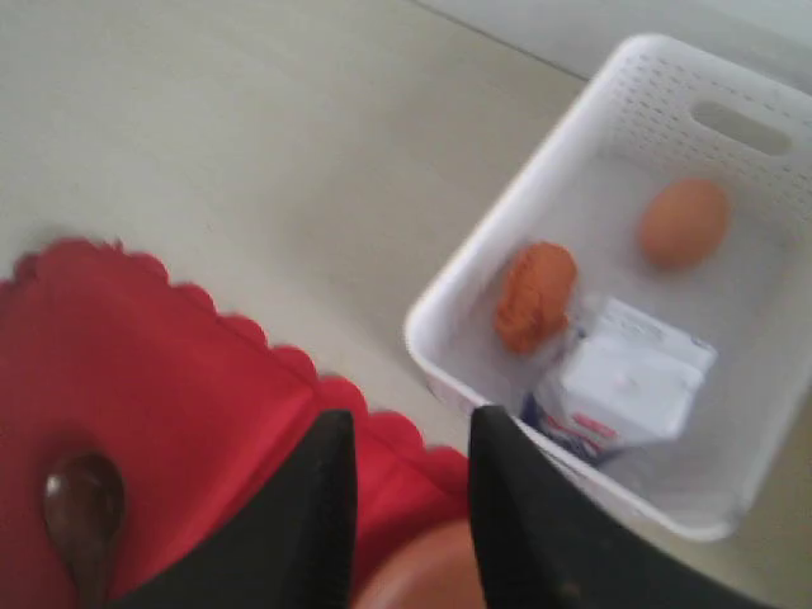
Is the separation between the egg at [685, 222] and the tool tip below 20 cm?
nope
